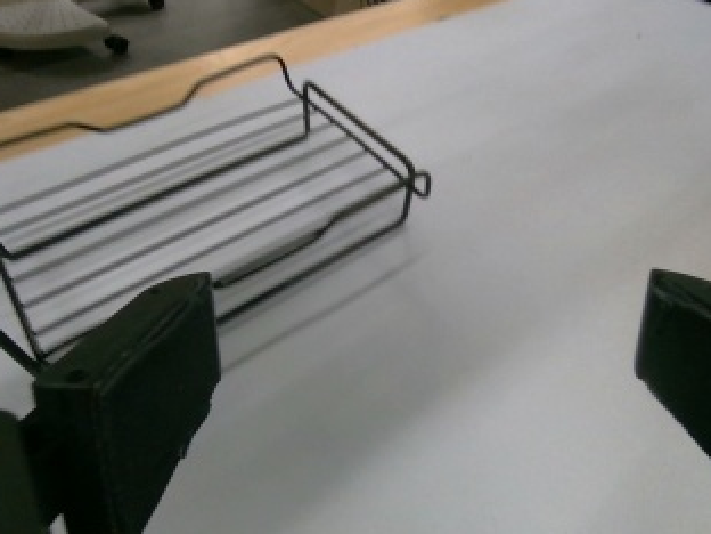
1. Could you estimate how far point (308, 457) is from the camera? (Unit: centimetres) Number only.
21.3
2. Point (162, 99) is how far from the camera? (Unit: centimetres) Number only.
41.3
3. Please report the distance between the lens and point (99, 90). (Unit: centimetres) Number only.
42.2
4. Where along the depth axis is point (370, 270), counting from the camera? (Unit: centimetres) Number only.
27.9
